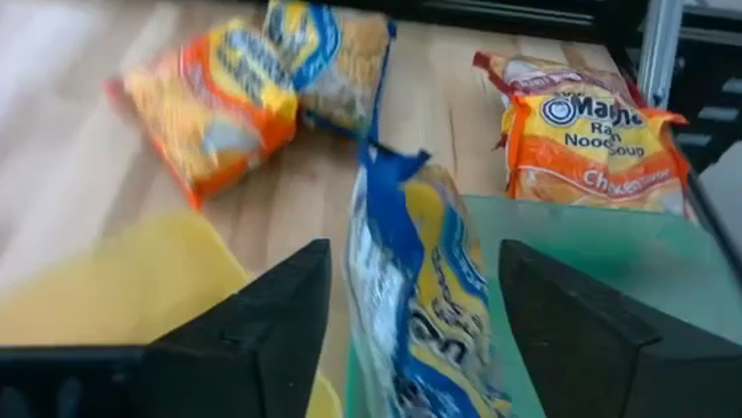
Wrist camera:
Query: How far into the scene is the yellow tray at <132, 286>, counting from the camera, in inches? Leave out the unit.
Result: 9
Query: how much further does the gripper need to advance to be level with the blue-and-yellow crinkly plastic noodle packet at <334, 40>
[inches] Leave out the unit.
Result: 10
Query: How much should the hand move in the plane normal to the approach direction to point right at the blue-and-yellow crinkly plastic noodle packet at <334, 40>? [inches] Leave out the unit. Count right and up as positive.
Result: [-2, 2]
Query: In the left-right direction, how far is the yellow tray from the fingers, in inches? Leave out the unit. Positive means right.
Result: -6
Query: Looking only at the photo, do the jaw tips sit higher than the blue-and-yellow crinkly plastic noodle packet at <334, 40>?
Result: no
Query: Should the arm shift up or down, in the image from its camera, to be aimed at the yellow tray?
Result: down
